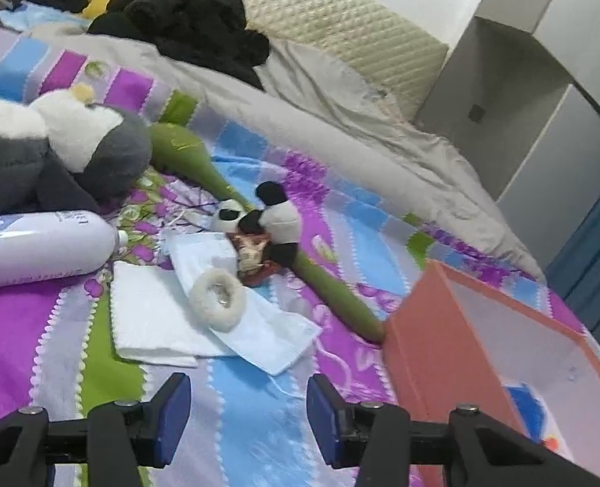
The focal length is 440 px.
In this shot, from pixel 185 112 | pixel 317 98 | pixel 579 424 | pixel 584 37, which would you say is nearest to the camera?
pixel 579 424

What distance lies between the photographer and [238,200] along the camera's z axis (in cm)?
57.1

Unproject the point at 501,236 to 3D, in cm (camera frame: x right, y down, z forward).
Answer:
(49.2, -2.5, 98.6)

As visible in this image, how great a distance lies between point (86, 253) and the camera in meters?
0.354

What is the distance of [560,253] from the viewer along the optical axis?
7.693 feet

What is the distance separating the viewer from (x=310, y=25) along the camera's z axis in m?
1.827

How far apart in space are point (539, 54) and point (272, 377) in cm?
210.6

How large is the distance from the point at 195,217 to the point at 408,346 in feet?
0.982

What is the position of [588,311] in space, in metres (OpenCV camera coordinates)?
(1.658, 0.332, 2.060)

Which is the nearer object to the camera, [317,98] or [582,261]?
[317,98]

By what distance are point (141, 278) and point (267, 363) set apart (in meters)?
0.144

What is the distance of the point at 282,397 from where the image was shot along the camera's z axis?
1.161 feet

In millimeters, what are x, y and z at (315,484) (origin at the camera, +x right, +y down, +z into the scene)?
(16, 183, 297)

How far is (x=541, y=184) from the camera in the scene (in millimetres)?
2025

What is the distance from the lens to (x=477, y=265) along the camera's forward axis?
84.4cm

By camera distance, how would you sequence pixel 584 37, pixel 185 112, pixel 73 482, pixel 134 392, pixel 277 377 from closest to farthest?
1. pixel 73 482
2. pixel 134 392
3. pixel 277 377
4. pixel 185 112
5. pixel 584 37

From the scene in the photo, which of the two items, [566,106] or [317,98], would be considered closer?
[317,98]

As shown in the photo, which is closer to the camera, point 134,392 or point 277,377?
point 134,392

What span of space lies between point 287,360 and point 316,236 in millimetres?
280

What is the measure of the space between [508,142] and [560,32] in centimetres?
67.9

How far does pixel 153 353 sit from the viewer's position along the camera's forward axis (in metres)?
0.325

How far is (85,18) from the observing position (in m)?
1.363

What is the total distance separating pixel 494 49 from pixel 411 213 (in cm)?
178.9
